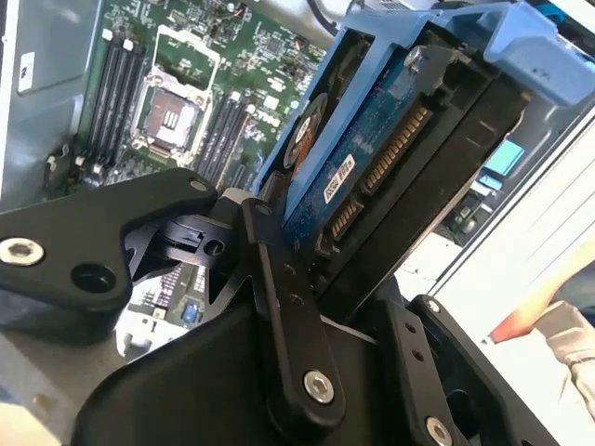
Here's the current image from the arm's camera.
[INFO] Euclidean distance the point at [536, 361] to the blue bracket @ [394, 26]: 95.1 centimeters.
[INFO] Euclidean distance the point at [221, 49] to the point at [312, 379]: 39.4 centimeters.
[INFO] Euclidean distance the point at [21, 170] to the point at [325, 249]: 36.2 centimeters.
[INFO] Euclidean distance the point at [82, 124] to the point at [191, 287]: 23.0 centimeters.
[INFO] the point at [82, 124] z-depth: 42.7 centimeters.
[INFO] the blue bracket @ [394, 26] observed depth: 10.9 centimeters.
